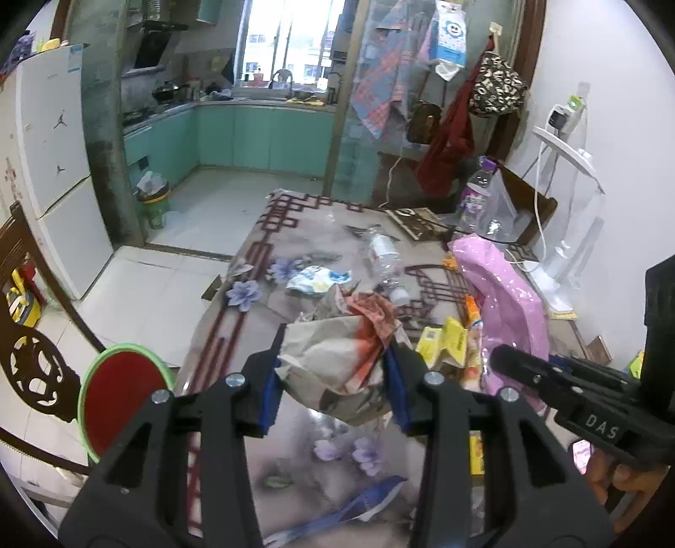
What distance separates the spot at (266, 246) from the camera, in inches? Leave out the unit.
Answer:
20.0
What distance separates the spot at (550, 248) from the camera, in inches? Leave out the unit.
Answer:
26.0
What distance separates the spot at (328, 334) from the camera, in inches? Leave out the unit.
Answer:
3.5
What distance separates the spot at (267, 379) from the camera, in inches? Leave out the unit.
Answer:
3.1
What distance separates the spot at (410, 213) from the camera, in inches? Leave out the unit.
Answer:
26.1
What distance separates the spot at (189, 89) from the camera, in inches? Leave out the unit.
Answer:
78.5
